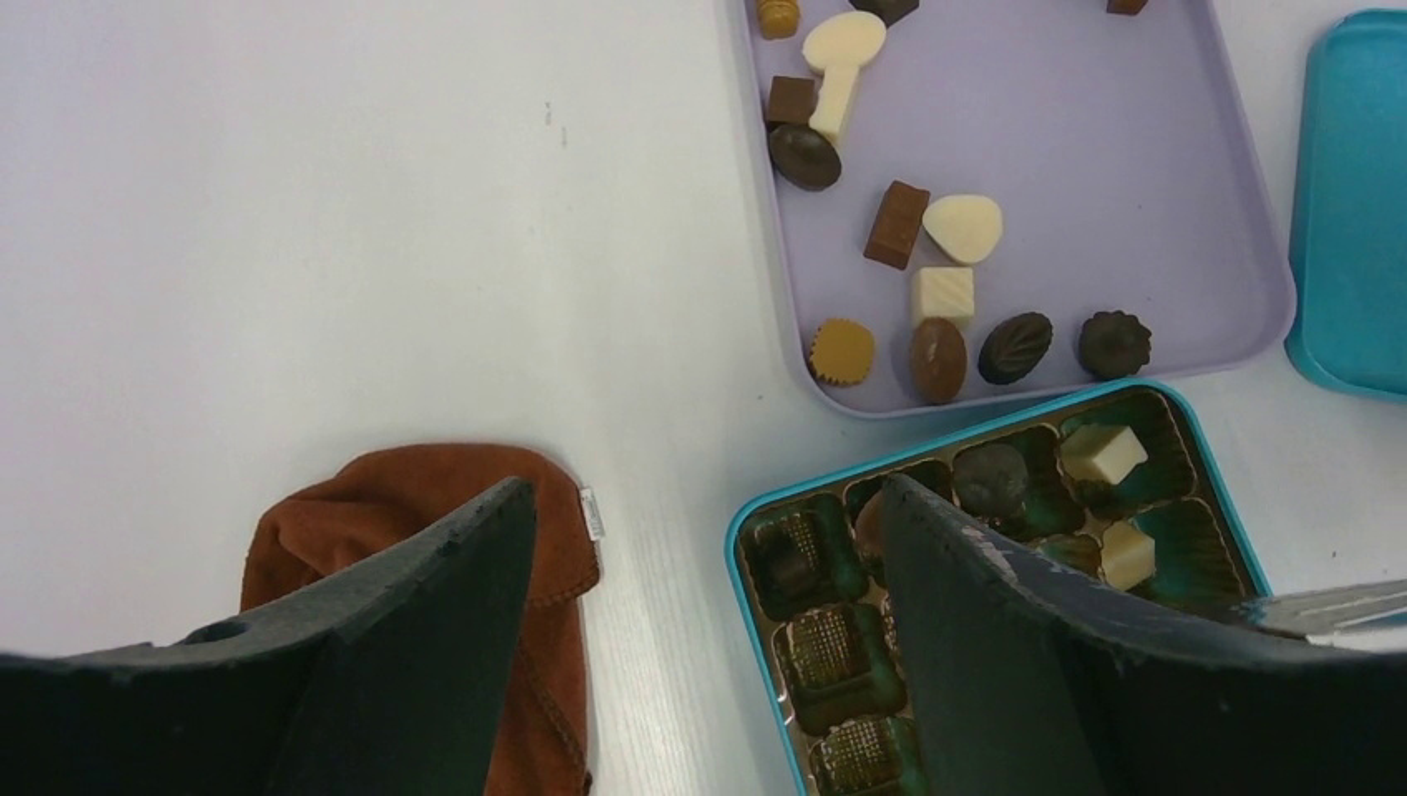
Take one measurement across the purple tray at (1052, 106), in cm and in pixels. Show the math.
Actual span ~ 22.1 cm
Edges: (777, 228), (1255, 157)
Span in pixels = sqrt((1255 - 777)**2 + (228 - 157)**2) = 483 px
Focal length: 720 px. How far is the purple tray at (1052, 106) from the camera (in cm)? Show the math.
Distance from the camera = focal length * actual span / span in pixels = 720 * 22.1 / 483 = 32.9 cm
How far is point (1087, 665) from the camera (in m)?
0.067
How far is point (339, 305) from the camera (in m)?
0.352
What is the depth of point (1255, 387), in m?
0.317
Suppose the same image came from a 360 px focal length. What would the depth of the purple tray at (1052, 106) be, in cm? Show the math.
Distance from the camera = focal length * actual span / span in pixels = 360 * 22.1 / 483 = 16.5 cm
